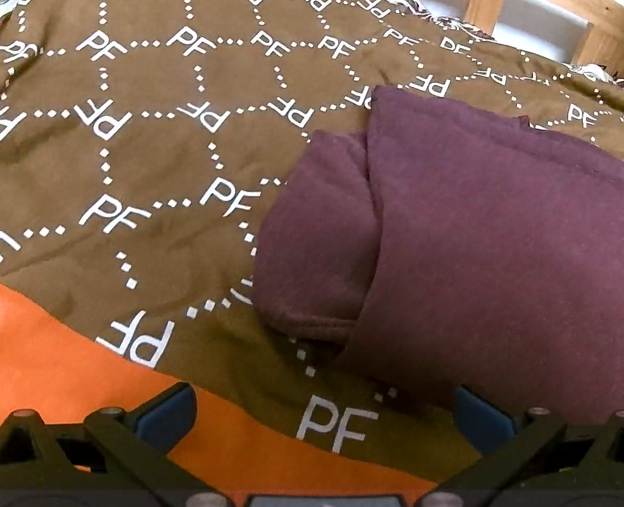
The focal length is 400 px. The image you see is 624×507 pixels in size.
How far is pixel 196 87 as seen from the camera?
27.0cm

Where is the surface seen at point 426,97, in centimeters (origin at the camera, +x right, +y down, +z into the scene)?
(9.2, -12.9, 30.2)

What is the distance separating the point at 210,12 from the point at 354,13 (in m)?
0.167

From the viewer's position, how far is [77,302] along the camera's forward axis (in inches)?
6.62

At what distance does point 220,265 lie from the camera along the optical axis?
206mm

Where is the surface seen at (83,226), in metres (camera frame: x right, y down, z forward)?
(-0.121, -0.016, 0.188)

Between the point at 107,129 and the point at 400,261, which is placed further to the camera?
the point at 107,129

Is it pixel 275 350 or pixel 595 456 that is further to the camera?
pixel 275 350

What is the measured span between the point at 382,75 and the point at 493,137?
0.394 feet

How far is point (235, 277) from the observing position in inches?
8.03

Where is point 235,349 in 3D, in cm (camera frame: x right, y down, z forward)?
(-3.6, 4.4, 18.0)

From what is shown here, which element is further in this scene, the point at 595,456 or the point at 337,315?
the point at 337,315

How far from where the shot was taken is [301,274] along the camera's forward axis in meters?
0.185

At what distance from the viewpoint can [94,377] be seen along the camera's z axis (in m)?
0.155

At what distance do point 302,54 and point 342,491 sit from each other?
339 millimetres

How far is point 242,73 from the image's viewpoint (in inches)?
11.64

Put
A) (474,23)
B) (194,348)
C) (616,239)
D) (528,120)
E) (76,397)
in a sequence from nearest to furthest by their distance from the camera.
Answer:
(76,397)
(194,348)
(616,239)
(528,120)
(474,23)

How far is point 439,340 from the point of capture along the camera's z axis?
157 millimetres

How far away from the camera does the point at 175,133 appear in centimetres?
24.5

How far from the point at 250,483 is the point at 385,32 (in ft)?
1.331

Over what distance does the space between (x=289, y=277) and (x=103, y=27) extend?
245mm

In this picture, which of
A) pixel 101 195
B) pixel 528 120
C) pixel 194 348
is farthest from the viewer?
pixel 528 120

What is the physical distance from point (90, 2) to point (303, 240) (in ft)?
0.864
